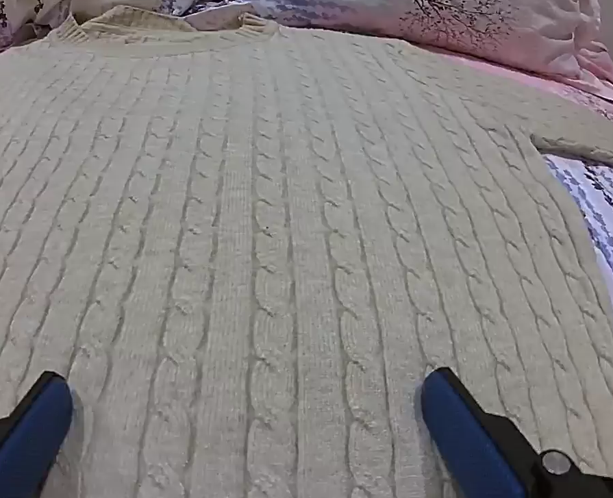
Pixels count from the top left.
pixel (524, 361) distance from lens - 124 millimeters.
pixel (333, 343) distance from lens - 123 millimeters.
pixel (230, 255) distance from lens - 144 millimeters.
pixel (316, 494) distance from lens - 91 millimeters.
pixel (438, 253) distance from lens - 155 millimeters.
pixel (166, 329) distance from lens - 121 millimeters.
